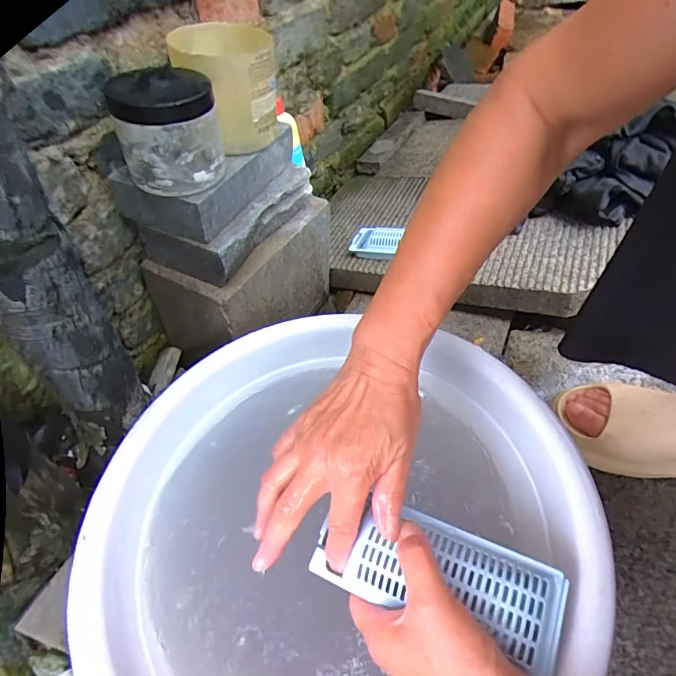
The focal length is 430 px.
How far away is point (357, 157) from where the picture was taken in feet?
3.078

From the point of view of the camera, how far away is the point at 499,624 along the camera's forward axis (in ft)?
0.806

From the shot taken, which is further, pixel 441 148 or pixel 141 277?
pixel 441 148

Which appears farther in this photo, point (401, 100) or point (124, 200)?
point (401, 100)

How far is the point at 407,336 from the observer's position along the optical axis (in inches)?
11.44

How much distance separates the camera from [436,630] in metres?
0.229

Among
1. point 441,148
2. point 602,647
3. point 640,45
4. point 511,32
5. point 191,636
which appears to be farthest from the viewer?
point 511,32

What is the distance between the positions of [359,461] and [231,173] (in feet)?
1.059

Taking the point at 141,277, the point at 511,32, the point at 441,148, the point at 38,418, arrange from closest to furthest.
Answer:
1. the point at 38,418
2. the point at 141,277
3. the point at 441,148
4. the point at 511,32

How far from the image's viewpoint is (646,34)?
21.4 centimetres

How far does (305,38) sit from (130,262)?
0.439 m

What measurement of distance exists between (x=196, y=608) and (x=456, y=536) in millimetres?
214

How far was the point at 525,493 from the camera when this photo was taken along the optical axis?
35.7 centimetres

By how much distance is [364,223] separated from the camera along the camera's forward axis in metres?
0.770

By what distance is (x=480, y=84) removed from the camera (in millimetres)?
1071

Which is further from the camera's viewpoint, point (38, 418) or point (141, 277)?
point (141, 277)

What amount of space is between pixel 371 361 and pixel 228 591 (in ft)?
0.741

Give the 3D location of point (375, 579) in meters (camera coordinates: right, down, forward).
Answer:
(0.024, 0.155, 0.277)

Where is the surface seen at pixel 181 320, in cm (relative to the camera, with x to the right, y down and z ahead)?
(-19.9, -2.3, 54.8)

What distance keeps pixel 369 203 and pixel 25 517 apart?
68.6 centimetres

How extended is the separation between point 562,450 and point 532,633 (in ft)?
0.438

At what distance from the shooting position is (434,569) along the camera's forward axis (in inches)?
9.76

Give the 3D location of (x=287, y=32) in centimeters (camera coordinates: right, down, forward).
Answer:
(-7.2, -43.3, 60.8)
